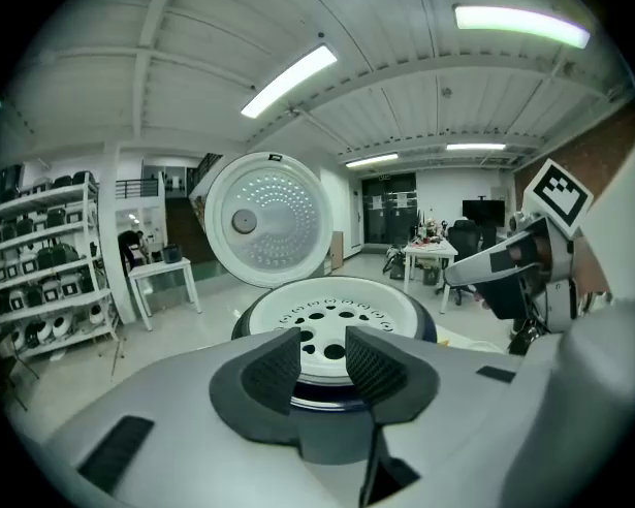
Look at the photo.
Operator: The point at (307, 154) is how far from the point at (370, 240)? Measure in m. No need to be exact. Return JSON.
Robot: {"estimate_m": 3.21}
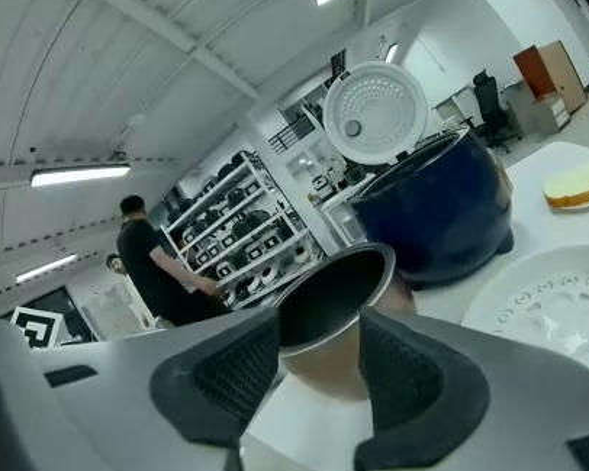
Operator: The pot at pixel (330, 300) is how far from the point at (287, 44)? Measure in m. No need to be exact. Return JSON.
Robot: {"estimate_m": 3.25}
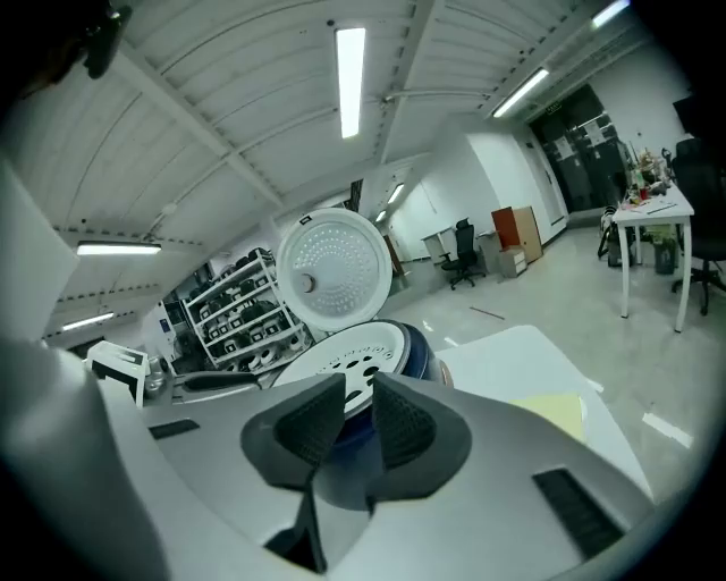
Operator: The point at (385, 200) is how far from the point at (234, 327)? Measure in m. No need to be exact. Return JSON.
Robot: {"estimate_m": 4.78}
